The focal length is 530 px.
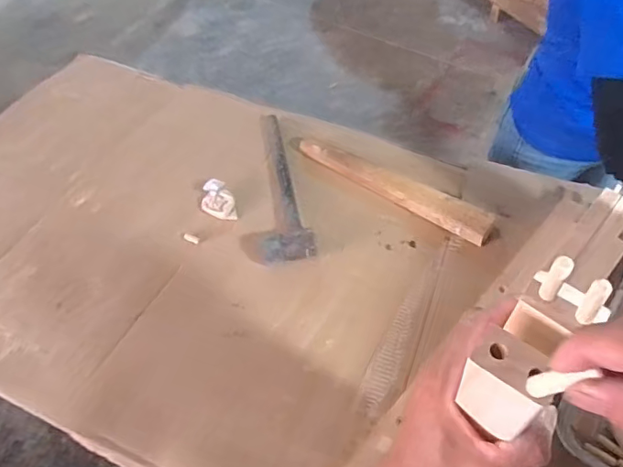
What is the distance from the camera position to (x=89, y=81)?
1169 mm

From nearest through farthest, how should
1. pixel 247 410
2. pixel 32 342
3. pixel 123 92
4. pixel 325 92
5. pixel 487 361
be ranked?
pixel 487 361, pixel 247 410, pixel 32 342, pixel 123 92, pixel 325 92

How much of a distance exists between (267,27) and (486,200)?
186.3 cm

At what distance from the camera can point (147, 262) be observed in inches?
34.30

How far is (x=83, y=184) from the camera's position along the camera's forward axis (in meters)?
0.985

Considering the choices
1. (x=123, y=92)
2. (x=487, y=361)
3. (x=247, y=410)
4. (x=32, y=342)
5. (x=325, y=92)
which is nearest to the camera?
(x=487, y=361)

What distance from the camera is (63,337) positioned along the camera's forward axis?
821 millimetres

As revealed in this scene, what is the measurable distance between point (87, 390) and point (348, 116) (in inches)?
60.43

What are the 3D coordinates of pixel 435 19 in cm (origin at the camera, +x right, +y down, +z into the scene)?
(57.7, -98.5, 235.0)

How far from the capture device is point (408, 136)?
6.523 feet

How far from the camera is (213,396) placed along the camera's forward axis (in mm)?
739

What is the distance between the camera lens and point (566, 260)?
268 millimetres

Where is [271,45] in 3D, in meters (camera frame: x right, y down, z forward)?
(-0.158, -0.828, 2.366)

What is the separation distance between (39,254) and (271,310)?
38.9 centimetres

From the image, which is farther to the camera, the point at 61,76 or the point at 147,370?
the point at 61,76

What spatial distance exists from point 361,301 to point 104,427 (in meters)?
0.364

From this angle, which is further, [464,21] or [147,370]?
[464,21]

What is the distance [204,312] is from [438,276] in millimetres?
347

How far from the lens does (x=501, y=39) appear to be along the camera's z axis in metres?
2.220

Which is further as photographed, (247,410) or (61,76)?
(61,76)

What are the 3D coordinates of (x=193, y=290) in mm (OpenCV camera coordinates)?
(-168, 85, 838)

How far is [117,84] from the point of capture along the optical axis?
3.776 feet

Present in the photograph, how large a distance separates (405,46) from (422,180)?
1.632 m
